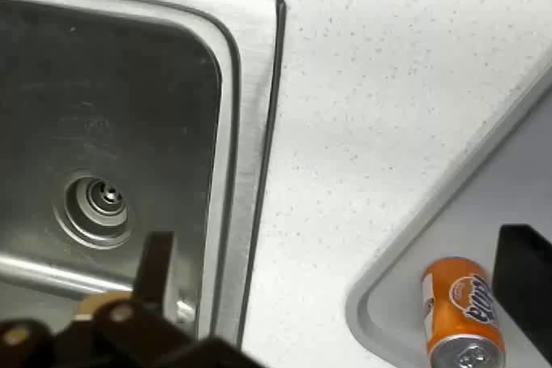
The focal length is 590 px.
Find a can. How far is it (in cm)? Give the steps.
Pixel: (463, 328)
Edges: (423, 324), (496, 313)
Span in pixels = √((496 − 423)² + (324 − 313)²) = 74 px
Physical span ≈ 5.7 cm
Depth = focal length × physical span / span in pixels = 590 × 5.7 / 74 = 45.4 cm
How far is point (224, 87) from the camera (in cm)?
49.0
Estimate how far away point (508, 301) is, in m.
0.156
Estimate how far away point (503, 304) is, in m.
0.154
